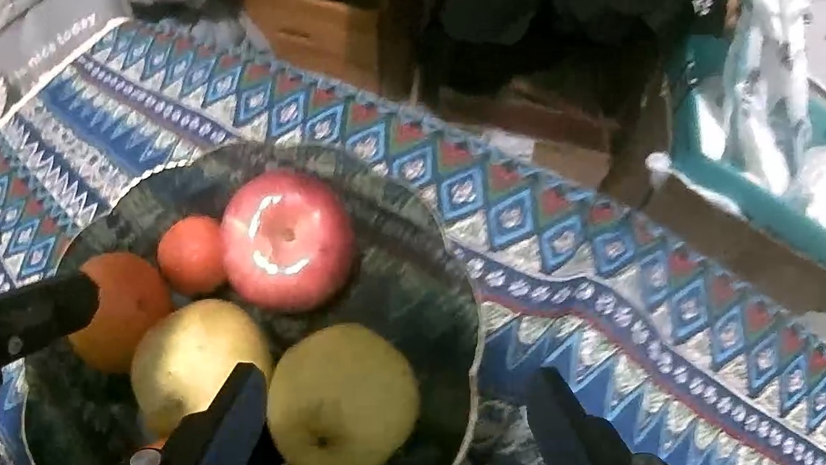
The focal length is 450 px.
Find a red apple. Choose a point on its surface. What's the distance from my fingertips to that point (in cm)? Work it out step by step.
Where the fingertips would meet: pixel (398, 382), depth ≈ 12.9 cm
Red apple: pixel (289, 244), depth ≈ 20.7 cm
Ahead = object depth − fingertip depth = 20.7 − 12.9 = 7.8 cm
Right of the fingertips ≈ -5.1 cm
Down from the fingertips ≈ -4.4 cm
Straight-line distance = √(ahead² + right² + down²) = √(7.8² + (-5.1)² + (-4.4)²) = 10.3 cm
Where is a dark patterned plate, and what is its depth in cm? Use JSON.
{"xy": [450, 299], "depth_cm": 20.9}
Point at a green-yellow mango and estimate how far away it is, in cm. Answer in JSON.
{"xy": [342, 403], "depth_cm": 16.0}
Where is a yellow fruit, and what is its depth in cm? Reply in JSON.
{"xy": [197, 364], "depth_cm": 16.7}
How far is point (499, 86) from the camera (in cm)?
72.8
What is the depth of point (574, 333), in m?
0.202
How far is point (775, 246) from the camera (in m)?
0.347
